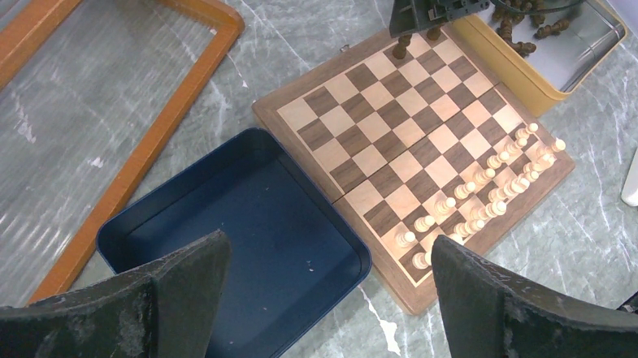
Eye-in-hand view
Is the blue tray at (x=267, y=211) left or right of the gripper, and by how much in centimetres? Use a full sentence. The side offset from the fingertips to the blue tray works out to 7.8 cm left.
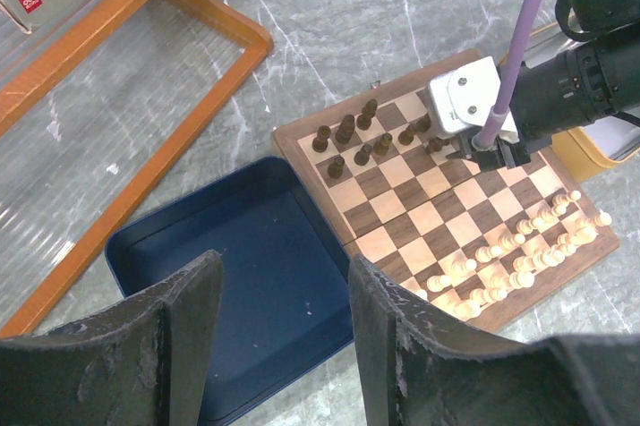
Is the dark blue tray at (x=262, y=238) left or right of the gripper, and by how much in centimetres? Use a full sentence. The side offset from the fingertips to the dark blue tray at (x=262, y=238) works out to 3.4 cm left.
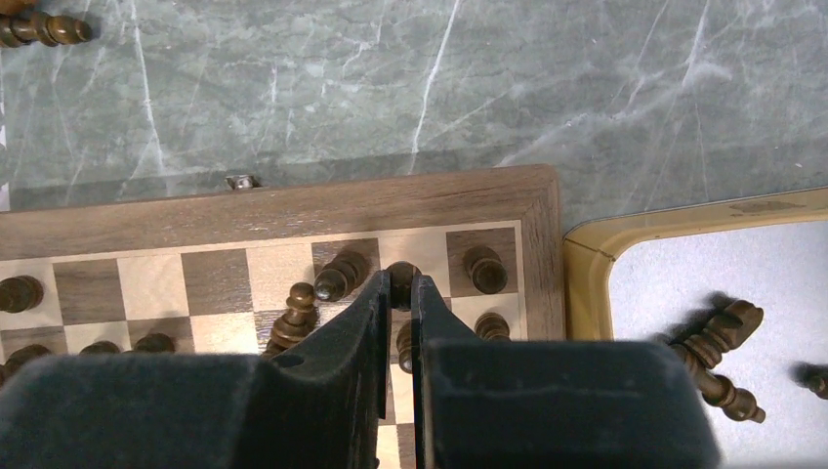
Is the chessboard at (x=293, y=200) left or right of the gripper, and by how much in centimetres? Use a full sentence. The side offset from the fingertips to the chessboard at (x=293, y=200) works out to 5.2 cm left.
